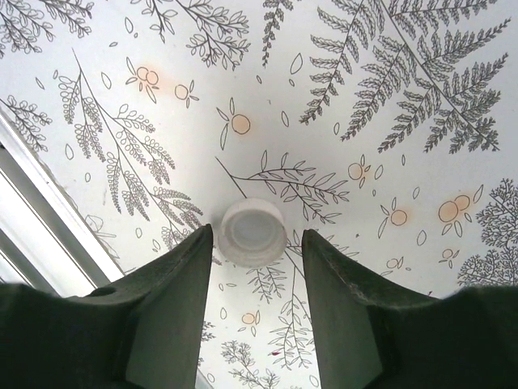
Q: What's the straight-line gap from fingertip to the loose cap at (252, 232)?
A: Roughly 0.7 centimetres
